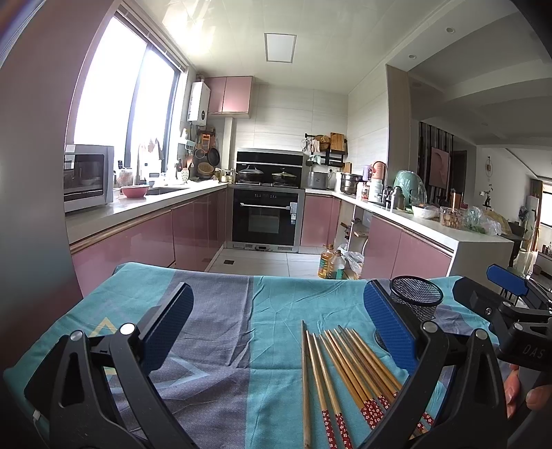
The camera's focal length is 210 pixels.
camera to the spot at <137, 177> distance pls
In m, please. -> Maybe 1.291 m.
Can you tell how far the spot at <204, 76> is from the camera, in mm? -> Somewhere near 2191 mm.
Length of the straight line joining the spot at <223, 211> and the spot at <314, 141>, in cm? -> It comes to 149.0 cm.
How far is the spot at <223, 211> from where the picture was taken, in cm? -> Looks like 234.2 cm.
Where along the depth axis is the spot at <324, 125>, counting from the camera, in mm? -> 2664 mm from the camera.
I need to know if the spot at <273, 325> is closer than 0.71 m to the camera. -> Yes
